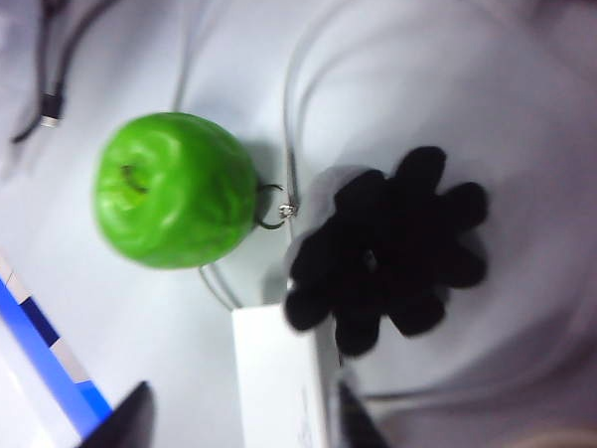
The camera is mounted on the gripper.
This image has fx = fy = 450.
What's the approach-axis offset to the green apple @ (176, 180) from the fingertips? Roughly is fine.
110 millimetres
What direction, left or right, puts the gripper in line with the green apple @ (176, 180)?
left
